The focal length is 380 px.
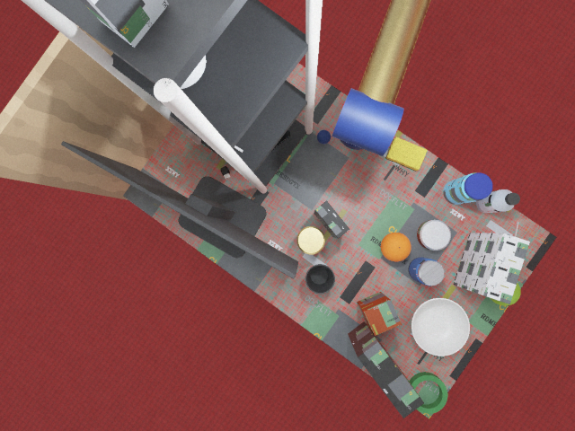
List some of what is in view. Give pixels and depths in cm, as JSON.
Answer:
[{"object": "cup", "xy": [320, 278], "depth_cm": 107.6}, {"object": "bowl", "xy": [440, 327], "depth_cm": 105.6}, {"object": "can", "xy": [434, 234], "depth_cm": 103.7}, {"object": "bottle", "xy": [499, 201], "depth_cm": 95.8}]

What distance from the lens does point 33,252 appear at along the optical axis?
2.03 metres

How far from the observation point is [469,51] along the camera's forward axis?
1972 millimetres

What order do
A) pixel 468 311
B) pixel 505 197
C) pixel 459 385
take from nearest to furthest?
pixel 505 197
pixel 468 311
pixel 459 385

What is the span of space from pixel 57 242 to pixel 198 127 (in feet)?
6.55

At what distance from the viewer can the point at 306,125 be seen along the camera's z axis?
101.4 centimetres

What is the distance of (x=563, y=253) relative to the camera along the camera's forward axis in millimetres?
1906

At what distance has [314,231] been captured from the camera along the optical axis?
3.206 feet

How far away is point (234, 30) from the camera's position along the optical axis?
584 mm

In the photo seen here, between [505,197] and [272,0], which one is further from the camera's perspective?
[272,0]

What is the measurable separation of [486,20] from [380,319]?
6.026 feet

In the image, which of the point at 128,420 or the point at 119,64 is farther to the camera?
the point at 128,420

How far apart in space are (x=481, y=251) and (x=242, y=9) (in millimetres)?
796

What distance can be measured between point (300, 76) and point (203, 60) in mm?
594

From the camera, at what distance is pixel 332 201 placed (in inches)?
42.84

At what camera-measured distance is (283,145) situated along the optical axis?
1.08 m

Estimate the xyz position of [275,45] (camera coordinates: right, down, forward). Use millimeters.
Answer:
(-19, -262, 580)

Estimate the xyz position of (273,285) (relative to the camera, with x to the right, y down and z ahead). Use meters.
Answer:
(-0.040, 0.203, 1.086)
